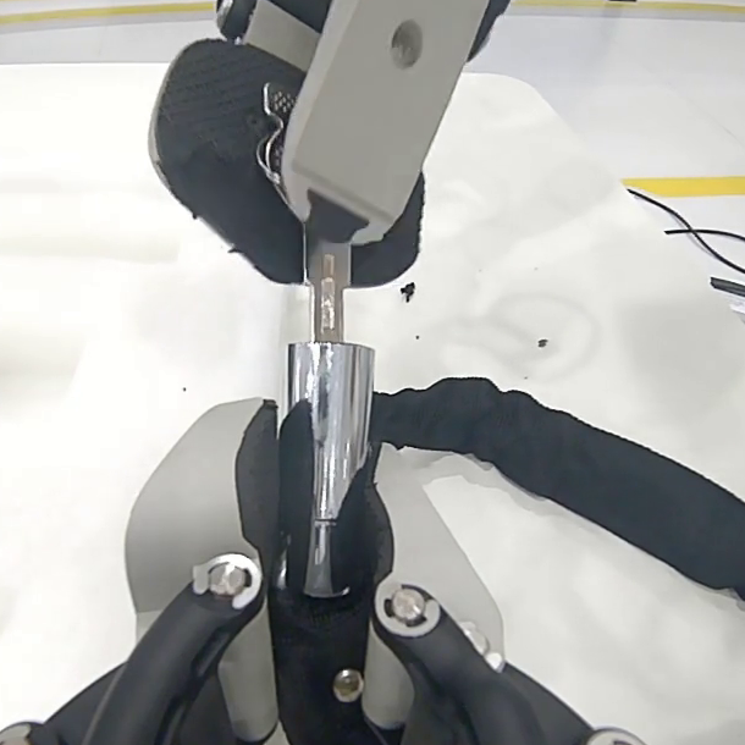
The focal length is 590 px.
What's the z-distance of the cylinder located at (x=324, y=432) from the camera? 11.6 cm
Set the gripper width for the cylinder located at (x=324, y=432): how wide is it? 1.8 cm
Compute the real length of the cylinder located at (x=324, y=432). 4.9 cm
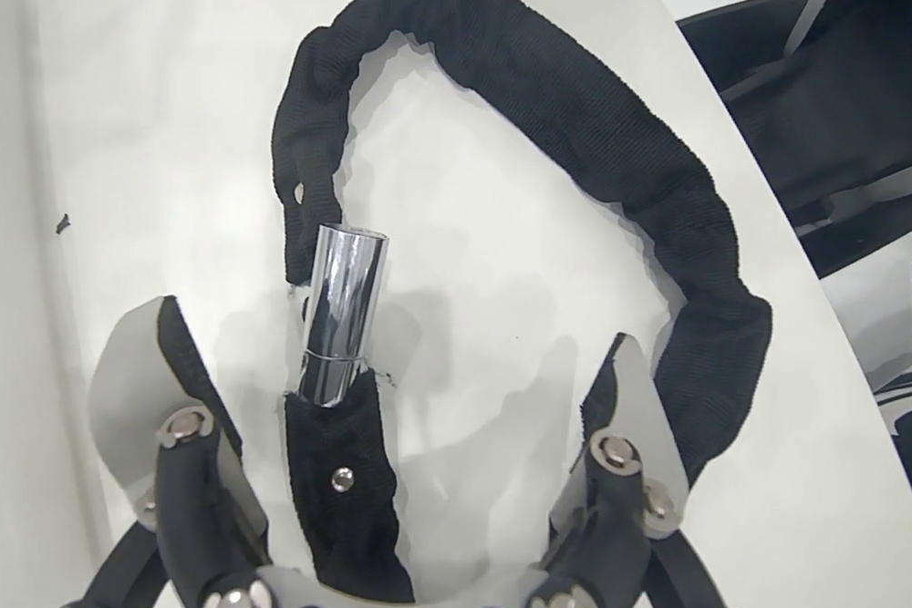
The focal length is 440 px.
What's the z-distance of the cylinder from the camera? 11.0 cm
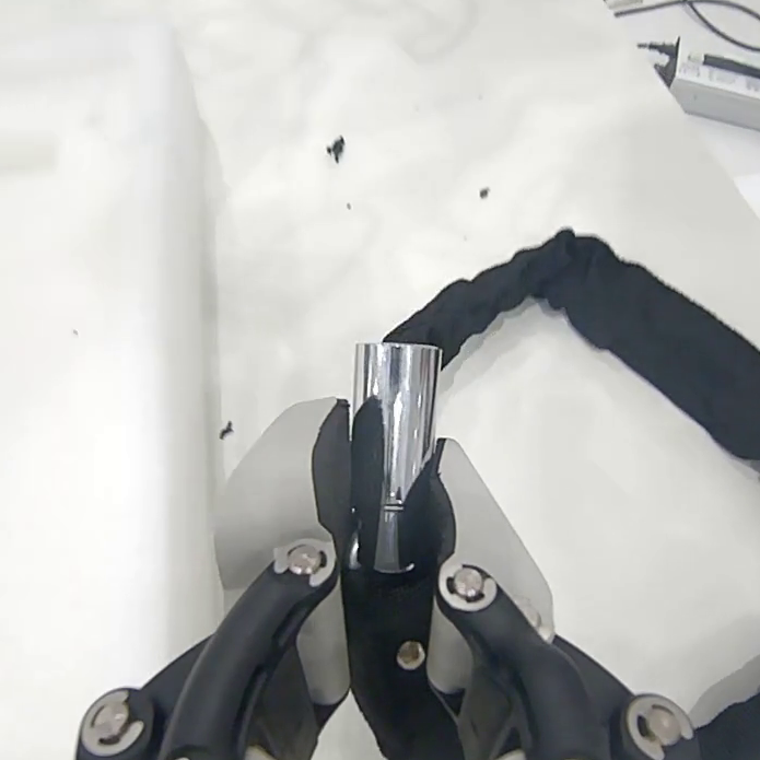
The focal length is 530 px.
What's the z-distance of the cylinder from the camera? 11.7 cm
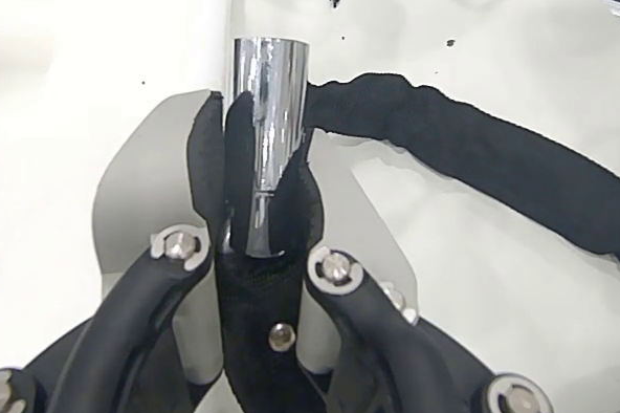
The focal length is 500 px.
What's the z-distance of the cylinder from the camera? 11.7 cm
